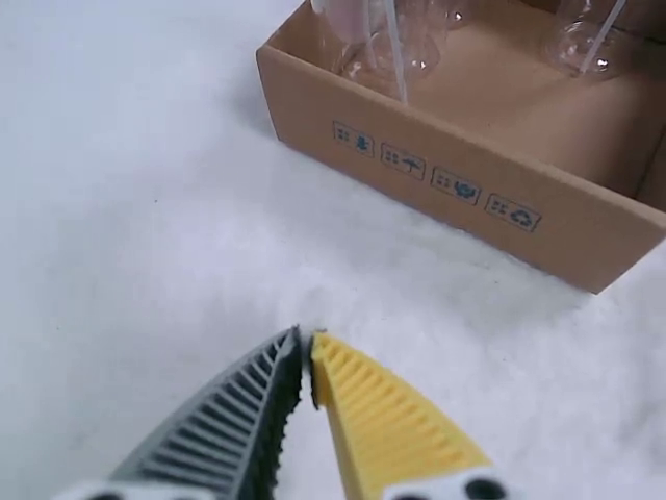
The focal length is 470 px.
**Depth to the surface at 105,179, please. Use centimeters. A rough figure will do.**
approx. 21 cm

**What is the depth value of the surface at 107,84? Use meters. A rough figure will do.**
approx. 0.24 m

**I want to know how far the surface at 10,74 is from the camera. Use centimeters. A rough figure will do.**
approx. 25 cm

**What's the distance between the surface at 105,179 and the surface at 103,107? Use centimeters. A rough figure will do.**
approx. 5 cm

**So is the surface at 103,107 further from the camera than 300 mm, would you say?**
no

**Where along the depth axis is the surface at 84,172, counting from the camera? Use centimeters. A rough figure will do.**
approx. 21 cm

